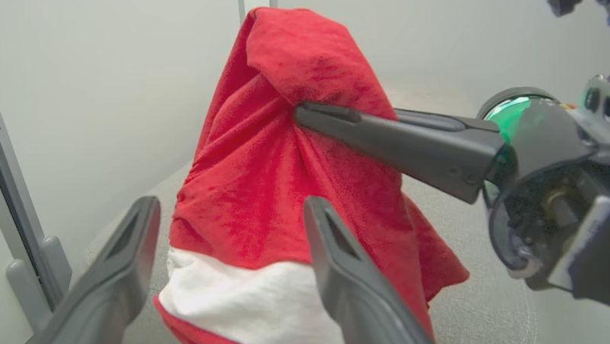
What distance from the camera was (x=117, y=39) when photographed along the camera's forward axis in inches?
31.25

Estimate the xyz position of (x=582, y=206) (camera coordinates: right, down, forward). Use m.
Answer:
(0.088, 0.011, 0.132)

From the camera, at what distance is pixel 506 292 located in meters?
0.379

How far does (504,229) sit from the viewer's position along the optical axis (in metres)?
0.146

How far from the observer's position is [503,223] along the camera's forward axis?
0.476ft

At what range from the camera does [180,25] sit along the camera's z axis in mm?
1017

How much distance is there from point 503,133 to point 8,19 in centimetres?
72.8

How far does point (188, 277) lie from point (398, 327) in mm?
108

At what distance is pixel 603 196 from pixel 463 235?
341mm

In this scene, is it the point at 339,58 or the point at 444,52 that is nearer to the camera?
the point at 339,58

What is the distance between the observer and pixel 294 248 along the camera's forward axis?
150 mm

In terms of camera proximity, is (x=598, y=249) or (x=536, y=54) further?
(x=536, y=54)

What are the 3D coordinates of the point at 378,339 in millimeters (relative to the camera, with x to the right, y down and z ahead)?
(13, 29, 66)

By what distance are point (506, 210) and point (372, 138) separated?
5.4cm

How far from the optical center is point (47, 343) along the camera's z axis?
0.188 ft

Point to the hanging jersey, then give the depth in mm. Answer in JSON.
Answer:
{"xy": [273, 223], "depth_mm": 161}

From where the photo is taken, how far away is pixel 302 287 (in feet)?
0.466

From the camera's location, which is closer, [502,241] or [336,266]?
[336,266]
